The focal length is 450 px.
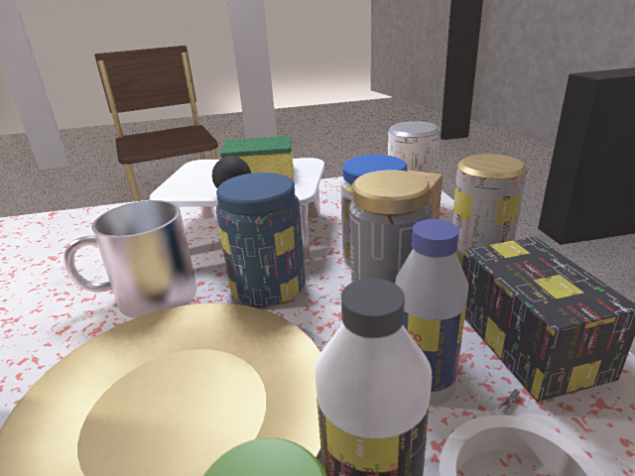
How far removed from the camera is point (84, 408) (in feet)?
1.151

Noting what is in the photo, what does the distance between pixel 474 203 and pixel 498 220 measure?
0.029 metres

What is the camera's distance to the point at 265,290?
0.445m

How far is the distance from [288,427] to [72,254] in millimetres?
280

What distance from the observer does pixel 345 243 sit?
511mm

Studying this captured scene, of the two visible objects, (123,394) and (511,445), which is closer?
(511,445)

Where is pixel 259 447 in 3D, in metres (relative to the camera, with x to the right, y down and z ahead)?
(-0.026, 0.093, 0.197)

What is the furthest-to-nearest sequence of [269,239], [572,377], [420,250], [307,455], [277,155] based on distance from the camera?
[277,155], [269,239], [572,377], [420,250], [307,455]

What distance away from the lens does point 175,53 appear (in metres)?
2.184

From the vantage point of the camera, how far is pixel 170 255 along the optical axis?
441 millimetres

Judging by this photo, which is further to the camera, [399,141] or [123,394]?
[399,141]

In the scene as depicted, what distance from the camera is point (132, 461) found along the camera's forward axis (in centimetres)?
30.9

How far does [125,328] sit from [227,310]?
3.73 inches

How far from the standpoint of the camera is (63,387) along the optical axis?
362 mm

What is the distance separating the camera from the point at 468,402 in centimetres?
34.2

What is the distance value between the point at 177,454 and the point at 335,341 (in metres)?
0.171

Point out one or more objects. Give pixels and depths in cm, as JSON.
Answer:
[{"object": "box", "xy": [547, 317], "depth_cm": 31.6}, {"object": "can", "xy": [487, 200], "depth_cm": 43.7}, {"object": "mug", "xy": [140, 258], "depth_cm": 42.4}, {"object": "bottle", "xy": [436, 301], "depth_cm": 29.5}]

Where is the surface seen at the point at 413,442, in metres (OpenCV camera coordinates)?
(0.048, 0.103, 0.225)
